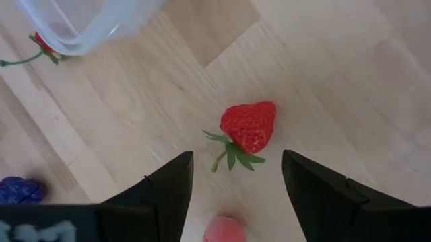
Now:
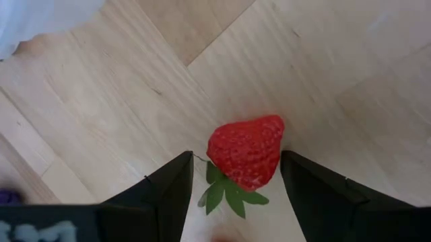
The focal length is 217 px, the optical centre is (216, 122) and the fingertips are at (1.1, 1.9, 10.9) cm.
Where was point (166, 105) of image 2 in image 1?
[186, 97]
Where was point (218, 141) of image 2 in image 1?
[227, 116]
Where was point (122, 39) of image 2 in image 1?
[156, 48]
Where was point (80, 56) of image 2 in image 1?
[120, 62]
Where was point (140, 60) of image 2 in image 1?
[169, 64]
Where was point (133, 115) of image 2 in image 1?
[158, 106]
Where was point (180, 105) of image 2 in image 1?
[197, 97]
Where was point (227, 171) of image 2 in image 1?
[235, 136]
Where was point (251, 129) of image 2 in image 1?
[252, 108]
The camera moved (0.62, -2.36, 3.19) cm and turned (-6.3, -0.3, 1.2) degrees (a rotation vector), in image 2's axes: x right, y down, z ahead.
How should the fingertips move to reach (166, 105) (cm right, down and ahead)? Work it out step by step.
Same point in image 1: (186, 97)
Lens distortion: small
Corrected for the turn = (186, 97) rotated by (6.3, 0.3, -1.2) degrees = (186, 73)
Disparity in y = 73 - 105 = -32 px
Pixels from centre = 73 - 122 = -49 px
Depth = (focal length * move down - pixels from centre * move ahead) / disparity = (217 * (-2.36) - (-49) * 3.19) / (-32) = (-512.12 - (-156.31)) / (-32) = -355.81 / (-32) = 11.1 cm
Right of the camera = (x - centre x) * depth / focal length = (166 - 216) * 11.1 / 217 = -2.6 cm
Down from the camera = (y - centre y) * depth / focal length = (105 - 122) * 11.1 / 217 = -0.9 cm
Offset = (right, down, depth) - fingertips = (-2.6, -0.9, 11.1) - (1.1, 1.9, 10.9) = (-3.7, -2.8, 0.2) cm
Would the fingertips close on that exact spot? no
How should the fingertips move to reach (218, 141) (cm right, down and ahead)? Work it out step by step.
Same point in image 1: (227, 116)
Lens distortion: small
Corrected for the turn = (227, 116) rotated by (6.3, 0.3, -1.2) degrees = (228, 92)
Disparity in y = 92 - 141 = -49 px
Pixels from centre = 92 - 122 = -30 px
Depth = (focal length * move down - pixels from centre * move ahead) / disparity = (217 * (-2.36) - (-30) * 3.19) / (-49) = (-512.12 - (-95.7)) / (-49) = -416.42 / (-49) = 8.5 cm
Right of the camera = (x - centre x) * depth / focal length = (218 - 216) * 8.5 / 217 = 0.1 cm
Down from the camera = (y - centre y) * depth / focal length = (141 - 122) * 8.5 / 217 = 0.7 cm
Offset = (right, down, depth) - fingertips = (0.1, 0.7, 8.5) - (1.1, 1.9, 10.9) = (-1.0, -1.2, -2.4) cm
Would the fingertips close on that exact spot? no
